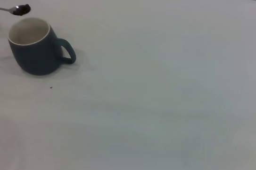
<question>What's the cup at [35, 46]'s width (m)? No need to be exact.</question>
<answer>Just about 0.09 metres.</answer>
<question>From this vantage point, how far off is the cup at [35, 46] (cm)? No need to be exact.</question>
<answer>Depth: 54 centimetres.</answer>
